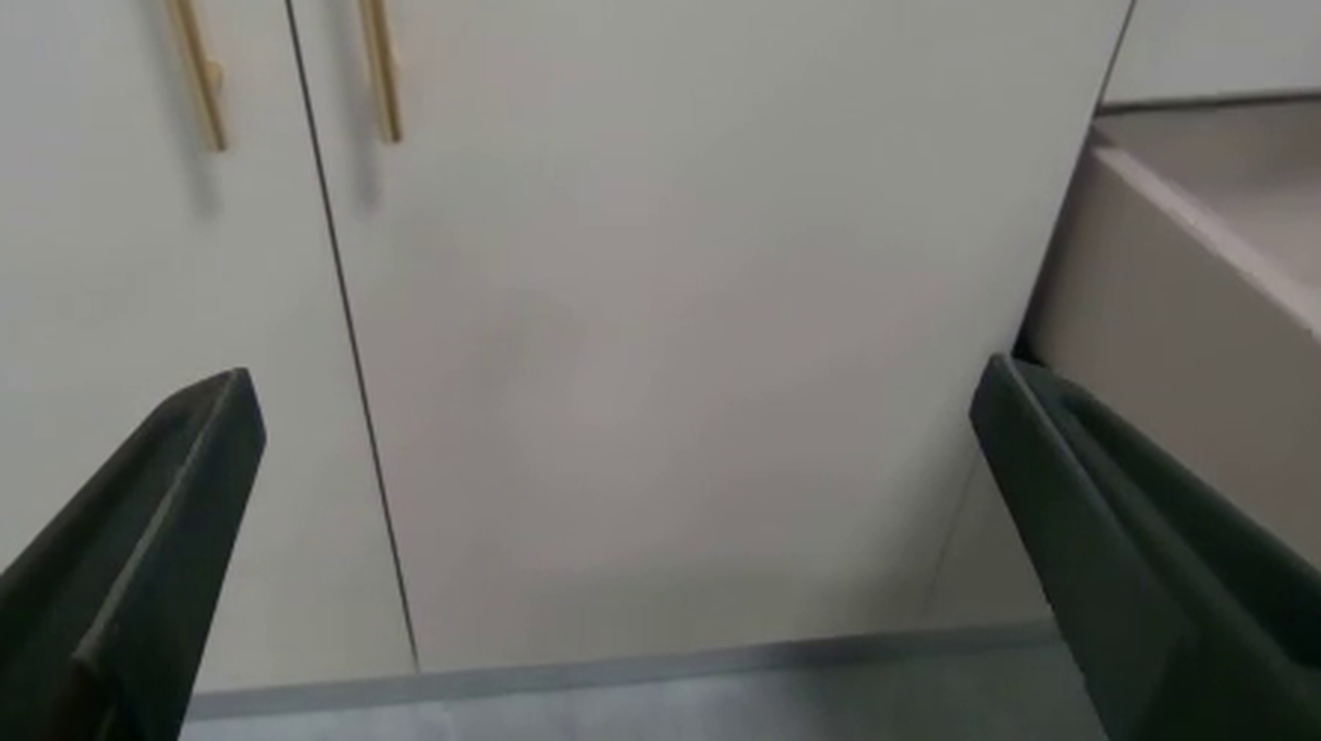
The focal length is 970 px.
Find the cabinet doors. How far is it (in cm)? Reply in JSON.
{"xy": [644, 280], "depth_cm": 51.0}
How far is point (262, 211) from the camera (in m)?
0.455
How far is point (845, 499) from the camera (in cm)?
64.3
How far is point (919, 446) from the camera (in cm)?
61.9
